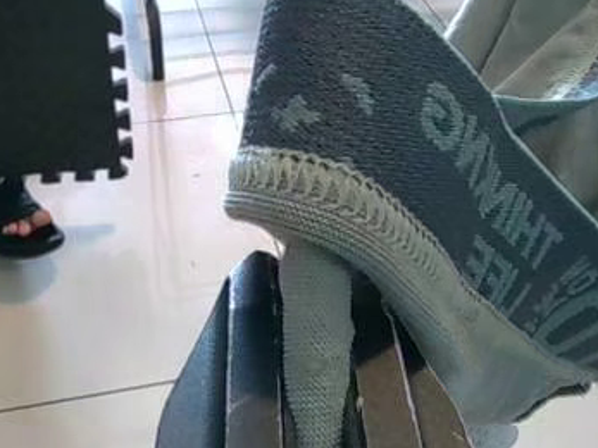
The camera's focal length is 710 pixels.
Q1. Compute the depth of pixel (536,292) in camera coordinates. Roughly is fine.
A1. approx. 0.13 m

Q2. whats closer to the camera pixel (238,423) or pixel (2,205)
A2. pixel (238,423)

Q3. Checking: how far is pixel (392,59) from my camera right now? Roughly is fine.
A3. approx. 0.08 m

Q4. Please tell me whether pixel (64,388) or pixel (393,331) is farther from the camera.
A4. pixel (64,388)

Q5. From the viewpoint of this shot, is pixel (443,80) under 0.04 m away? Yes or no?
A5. no

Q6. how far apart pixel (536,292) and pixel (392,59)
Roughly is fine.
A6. approx. 0.07 m

